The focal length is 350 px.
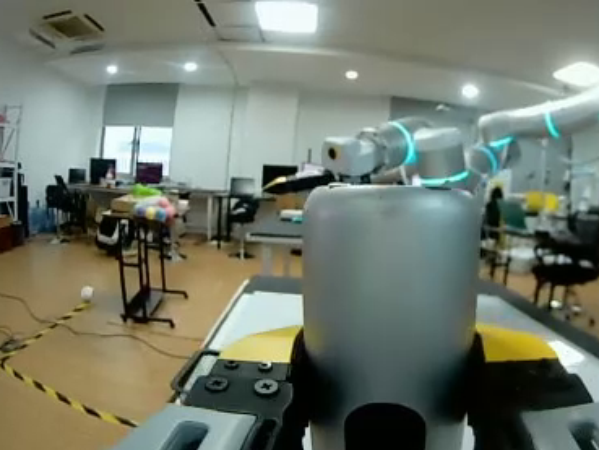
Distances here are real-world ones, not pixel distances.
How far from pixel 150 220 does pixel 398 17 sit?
2.755 meters

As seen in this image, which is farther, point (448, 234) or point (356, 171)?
point (356, 171)

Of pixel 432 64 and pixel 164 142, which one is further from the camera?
pixel 164 142

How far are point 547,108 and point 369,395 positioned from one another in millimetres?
900

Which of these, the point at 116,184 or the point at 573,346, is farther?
the point at 116,184

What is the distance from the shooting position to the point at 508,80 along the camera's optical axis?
3749mm

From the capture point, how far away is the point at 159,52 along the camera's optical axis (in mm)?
3851

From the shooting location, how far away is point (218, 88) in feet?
16.244

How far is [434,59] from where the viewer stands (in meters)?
3.588

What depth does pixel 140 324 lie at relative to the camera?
220.3cm

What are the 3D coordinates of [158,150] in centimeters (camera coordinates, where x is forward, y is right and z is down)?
(511.3, -231.7, -108.4)

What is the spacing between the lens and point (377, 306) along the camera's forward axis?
7.8 centimetres

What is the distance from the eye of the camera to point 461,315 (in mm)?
79

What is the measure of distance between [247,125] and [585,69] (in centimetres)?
471.6

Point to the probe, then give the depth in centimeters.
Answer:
(390,281), 7.7 centimeters

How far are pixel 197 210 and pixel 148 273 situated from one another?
2591 millimetres

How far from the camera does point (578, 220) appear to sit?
229.1 centimetres

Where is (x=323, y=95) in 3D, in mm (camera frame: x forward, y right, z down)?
(4904, 311, -1933)
